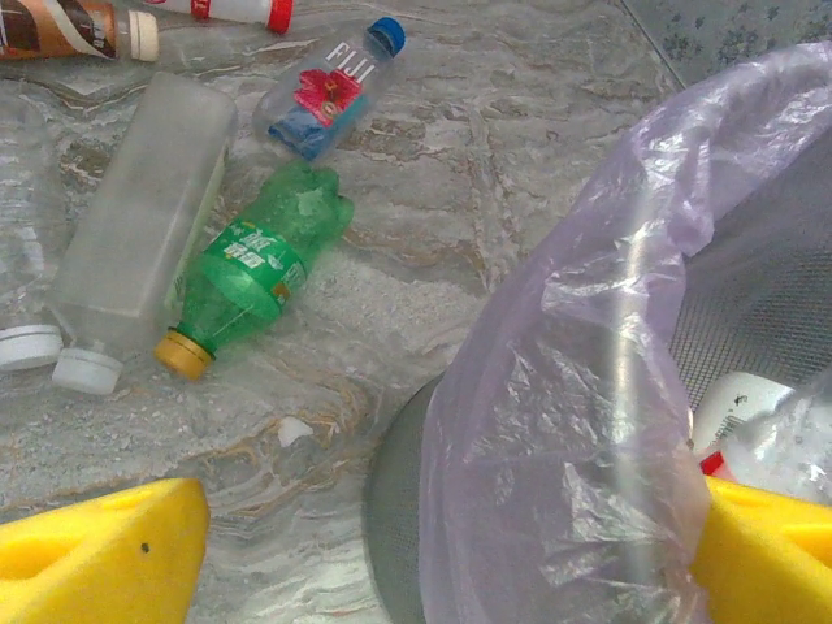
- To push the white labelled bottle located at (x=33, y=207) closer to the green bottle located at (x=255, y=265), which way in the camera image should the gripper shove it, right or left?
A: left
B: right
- B
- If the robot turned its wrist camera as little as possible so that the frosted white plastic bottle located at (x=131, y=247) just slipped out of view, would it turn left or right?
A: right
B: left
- A
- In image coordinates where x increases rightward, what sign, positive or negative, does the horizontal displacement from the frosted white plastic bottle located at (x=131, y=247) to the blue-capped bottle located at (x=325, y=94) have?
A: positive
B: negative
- A
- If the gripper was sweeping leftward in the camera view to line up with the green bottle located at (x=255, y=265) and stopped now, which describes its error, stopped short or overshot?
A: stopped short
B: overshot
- A
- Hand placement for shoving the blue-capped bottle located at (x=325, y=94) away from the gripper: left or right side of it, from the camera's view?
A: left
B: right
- B
